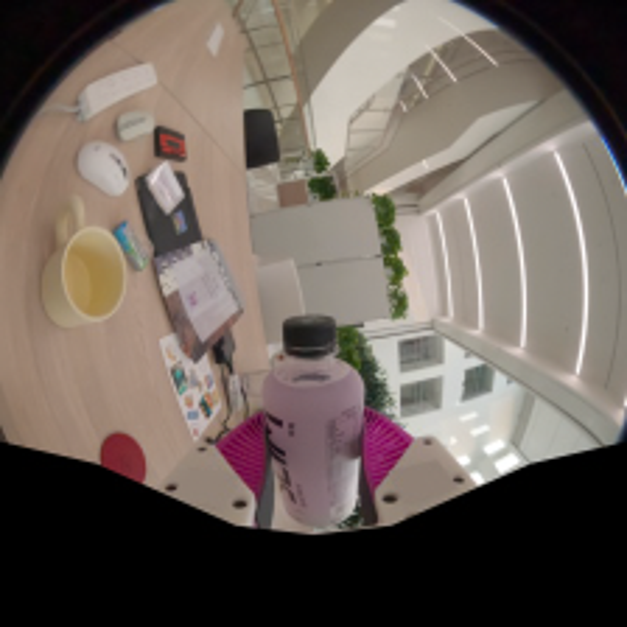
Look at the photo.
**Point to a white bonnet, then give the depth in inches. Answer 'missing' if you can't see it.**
missing

**Find a small white box and give the pixel. Answer 'missing' if you can't see it.**
(163, 191)

